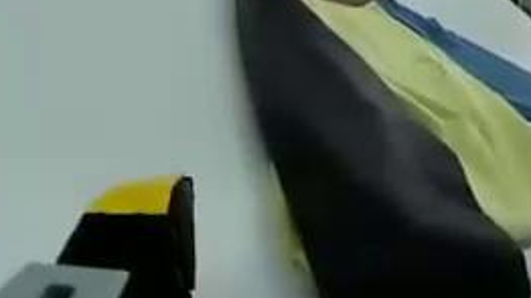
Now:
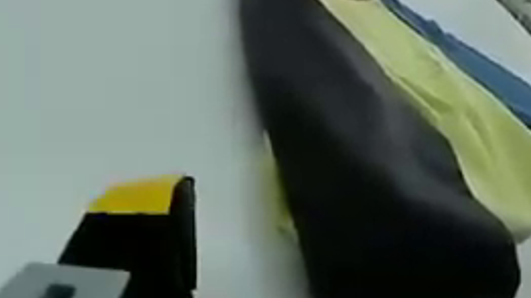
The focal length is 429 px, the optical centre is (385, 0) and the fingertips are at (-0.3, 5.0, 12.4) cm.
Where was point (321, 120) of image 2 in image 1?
[324, 140]
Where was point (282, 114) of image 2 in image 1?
[285, 135]
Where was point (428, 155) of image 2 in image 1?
[434, 168]
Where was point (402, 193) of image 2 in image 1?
[409, 212]
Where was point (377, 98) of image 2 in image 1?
[380, 114]
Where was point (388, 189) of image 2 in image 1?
[395, 209]
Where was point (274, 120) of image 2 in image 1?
[278, 144]
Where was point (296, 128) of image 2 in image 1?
[300, 148]
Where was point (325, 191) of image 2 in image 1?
[331, 212]
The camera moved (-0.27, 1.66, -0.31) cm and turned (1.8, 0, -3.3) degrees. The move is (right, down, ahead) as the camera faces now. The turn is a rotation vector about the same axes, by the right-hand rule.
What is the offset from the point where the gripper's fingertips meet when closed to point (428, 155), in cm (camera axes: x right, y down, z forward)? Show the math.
In image 1: (434, 168)
Lens distortion: too large to triangulate
Depth by eye ≈ 22.2 cm
Right of the camera ≈ 2.3 cm
Down from the camera ≈ 8.4 cm
From the fingertips = (right, down, depth) - fingertips = (2.3, 8.4, 22.2) - (-0.3, 5.0, 12.4) = (2.6, 3.4, 9.8) cm
Between the fingers? no
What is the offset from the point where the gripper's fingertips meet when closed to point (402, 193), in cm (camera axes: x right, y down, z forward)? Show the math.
In image 1: (409, 212)
Lens distortion: too large to triangulate
Depth by eye ≈ 17.9 cm
Right of the camera ≈ 0.8 cm
Down from the camera ≈ 8.7 cm
From the fingertips = (right, down, depth) - fingertips = (0.8, 8.7, 17.9) - (-0.3, 5.0, 12.4) = (1.1, 3.7, 5.5) cm
Between the fingers? no
